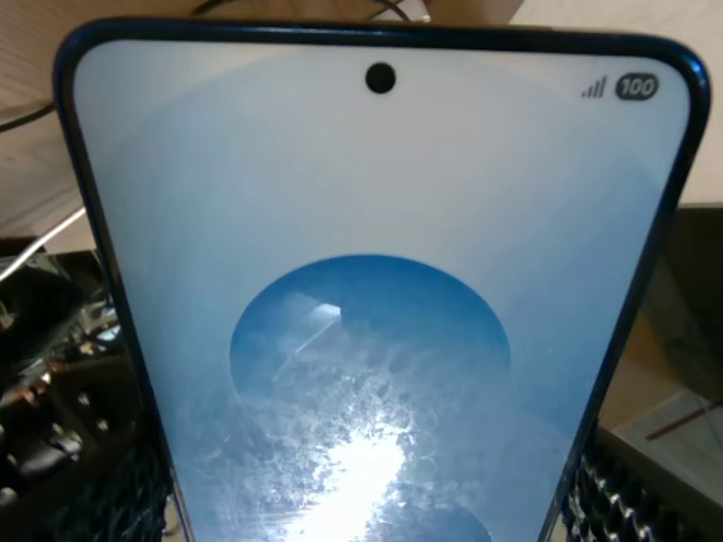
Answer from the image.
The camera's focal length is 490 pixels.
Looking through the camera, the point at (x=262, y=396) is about 0.080 m away.
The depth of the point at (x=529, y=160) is 0.061 m.
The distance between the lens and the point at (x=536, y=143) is 0.060 m.
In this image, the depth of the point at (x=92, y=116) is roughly 0.061 m.
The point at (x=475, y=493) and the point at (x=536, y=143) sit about 0.063 m from each other.
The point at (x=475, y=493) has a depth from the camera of 0.089 m.
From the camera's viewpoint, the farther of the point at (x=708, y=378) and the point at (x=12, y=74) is the point at (x=708, y=378).
